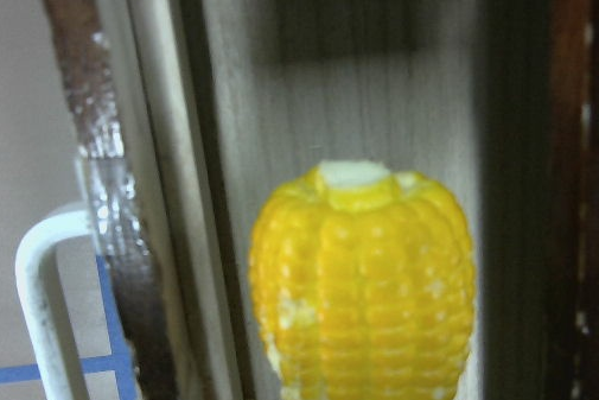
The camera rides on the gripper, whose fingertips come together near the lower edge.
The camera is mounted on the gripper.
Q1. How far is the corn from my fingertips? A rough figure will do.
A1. 7cm.

